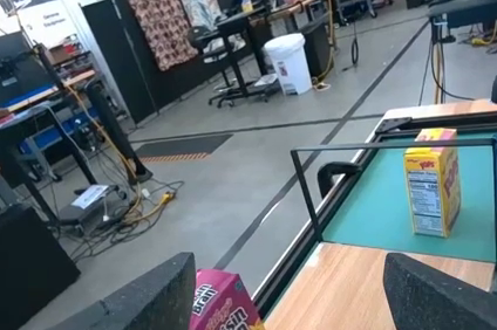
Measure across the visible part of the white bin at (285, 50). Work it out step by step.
Physical size: about 34.8 cm
Opposite edges: (276, 71), (305, 58)
Apparent size = sqrt((305 - 276)^2 + (71 - 58)^2) = 32 px
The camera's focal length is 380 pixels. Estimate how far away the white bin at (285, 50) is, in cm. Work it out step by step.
Depth = focal length * physical size / apparent size = 380 * 34.8 / 32 = 413.2 cm
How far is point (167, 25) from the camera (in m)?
5.546
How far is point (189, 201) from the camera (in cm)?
290.5
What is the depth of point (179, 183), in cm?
328.6
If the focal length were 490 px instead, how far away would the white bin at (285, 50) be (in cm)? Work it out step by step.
Depth = focal length * physical size / apparent size = 490 * 34.8 / 32 = 532.9 cm
